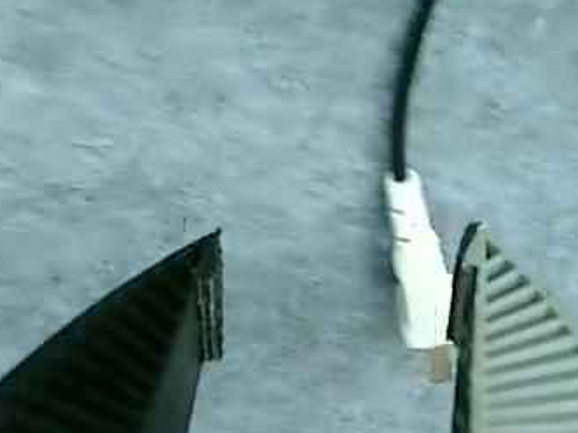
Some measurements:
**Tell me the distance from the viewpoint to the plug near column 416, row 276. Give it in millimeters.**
181 millimeters

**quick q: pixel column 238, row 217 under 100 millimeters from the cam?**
No

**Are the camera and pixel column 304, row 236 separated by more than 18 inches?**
No

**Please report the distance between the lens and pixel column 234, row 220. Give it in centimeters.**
18.7 centimeters

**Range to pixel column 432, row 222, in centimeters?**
18.8 centimeters

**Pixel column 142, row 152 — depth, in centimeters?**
17.6 centimeters

